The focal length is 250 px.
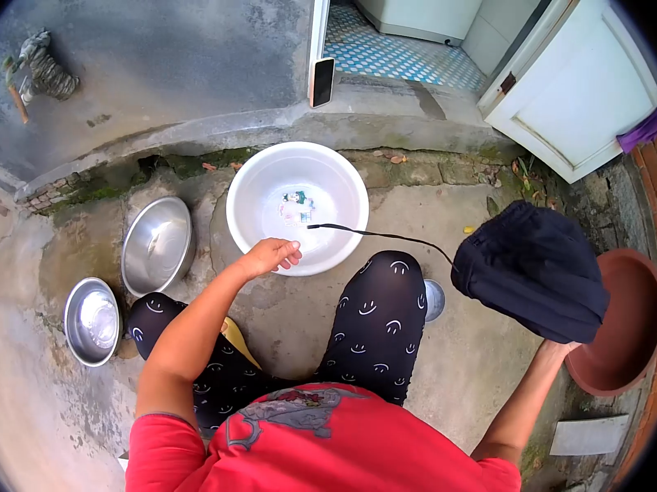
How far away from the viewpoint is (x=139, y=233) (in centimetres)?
81.3

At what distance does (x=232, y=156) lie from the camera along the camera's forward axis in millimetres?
869

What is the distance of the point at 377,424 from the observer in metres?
0.24

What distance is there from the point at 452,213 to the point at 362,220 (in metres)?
0.46

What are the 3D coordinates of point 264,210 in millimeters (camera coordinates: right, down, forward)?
(-212, -118, 822)

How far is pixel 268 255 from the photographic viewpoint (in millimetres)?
426

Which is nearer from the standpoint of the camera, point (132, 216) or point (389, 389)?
point (389, 389)

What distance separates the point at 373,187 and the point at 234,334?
692 mm

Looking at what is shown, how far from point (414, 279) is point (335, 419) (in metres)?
0.24

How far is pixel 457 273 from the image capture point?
1.213ft

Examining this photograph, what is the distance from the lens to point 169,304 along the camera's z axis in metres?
0.37

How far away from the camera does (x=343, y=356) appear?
42.7 centimetres

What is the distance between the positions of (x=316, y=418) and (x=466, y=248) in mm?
334

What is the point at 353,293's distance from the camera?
1.380ft

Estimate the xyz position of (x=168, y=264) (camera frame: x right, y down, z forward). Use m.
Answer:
(-0.622, 0.072, 0.851)

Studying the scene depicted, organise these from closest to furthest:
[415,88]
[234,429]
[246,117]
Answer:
[234,429]
[246,117]
[415,88]

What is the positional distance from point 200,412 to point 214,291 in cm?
24.5

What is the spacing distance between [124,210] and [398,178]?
116.8 centimetres

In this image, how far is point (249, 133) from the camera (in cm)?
76.6

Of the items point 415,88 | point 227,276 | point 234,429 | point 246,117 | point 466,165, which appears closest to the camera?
point 234,429

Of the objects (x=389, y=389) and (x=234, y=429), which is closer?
(x=234, y=429)

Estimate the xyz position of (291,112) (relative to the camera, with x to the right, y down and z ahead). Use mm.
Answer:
(-115, -441, 750)

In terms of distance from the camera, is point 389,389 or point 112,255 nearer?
point 389,389
